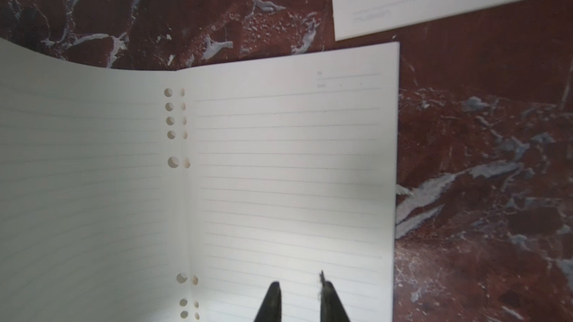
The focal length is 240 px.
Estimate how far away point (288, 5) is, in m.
0.144
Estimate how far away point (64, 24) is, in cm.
20.8
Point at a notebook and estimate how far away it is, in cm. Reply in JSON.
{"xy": [163, 191], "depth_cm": 17.9}
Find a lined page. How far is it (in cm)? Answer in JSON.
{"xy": [294, 142], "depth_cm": 15.2}
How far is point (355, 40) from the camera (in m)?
0.134
